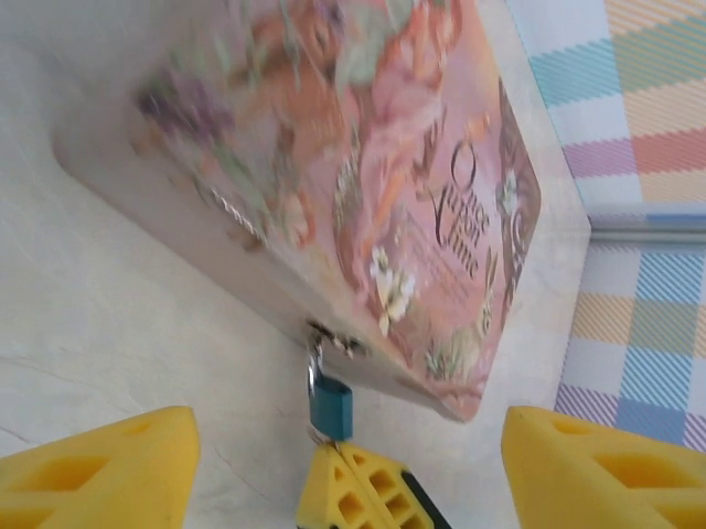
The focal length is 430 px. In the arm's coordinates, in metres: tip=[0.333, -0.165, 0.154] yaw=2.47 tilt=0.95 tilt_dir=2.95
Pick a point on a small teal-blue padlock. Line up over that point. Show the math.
Small teal-blue padlock: pixel (329, 396)
Spot straight below the gripper: (96, 339)
Error right in the picture ≈ 0.075 m
Error up in the picture ≈ -0.032 m
Picture right, in the arm's axes = (cos(yaw), sin(yaw)) = (cos(2.47), sin(2.47)) = (-0.783, 0.622)
Picture up, in the arm's axes = (-sin(yaw), cos(yaw)) = (-0.622, -0.783)
Move = error right * picture right + error up * picture up = 0.075 * (-0.783, 0.622) + (-0.032) * (-0.622, -0.783) = (-0.039, 0.072) m
Target = tip + move = (0.333, -0.165) + (-0.039, 0.072) = (0.294, -0.093) m
Distance to move = sqrt((-0.039)^2 + 0.072^2) = 0.082 m
Already lined up (within 0.02 m)? 0.082 >= 0.02, so no
